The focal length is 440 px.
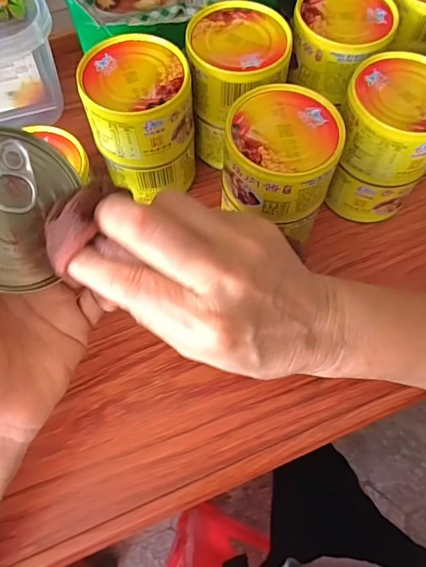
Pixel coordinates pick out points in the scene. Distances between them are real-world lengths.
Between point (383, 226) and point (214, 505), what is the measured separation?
835 millimetres

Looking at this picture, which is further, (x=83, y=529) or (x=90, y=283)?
(x=83, y=529)

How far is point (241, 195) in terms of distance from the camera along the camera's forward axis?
283mm

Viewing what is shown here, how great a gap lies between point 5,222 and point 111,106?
116 mm

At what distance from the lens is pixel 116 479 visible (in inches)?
10.63

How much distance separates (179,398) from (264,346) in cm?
11.0

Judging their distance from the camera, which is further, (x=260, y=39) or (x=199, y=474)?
(x=260, y=39)

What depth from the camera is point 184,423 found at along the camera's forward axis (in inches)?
11.19

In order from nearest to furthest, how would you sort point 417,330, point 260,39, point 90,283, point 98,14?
point 90,283 < point 417,330 < point 260,39 < point 98,14

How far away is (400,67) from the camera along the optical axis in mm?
291

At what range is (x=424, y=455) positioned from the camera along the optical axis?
1073 millimetres

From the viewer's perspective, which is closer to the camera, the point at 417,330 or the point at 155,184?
the point at 417,330

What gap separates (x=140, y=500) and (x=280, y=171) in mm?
214

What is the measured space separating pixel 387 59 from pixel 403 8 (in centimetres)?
6.9

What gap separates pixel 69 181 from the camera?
219 mm

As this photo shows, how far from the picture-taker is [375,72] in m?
0.29

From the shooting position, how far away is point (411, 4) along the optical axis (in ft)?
1.06

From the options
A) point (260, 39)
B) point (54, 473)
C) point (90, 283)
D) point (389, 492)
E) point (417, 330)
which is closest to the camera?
point (90, 283)

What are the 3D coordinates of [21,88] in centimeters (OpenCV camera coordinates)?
(-15.7, -16.0, 36.0)

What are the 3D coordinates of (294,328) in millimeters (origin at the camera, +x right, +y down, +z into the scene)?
(40, 22, 216)

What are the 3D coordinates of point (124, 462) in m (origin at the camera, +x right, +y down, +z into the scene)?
(-0.055, 0.111, 0.273)

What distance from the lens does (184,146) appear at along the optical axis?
31.6 cm

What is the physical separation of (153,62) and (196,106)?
0.157ft
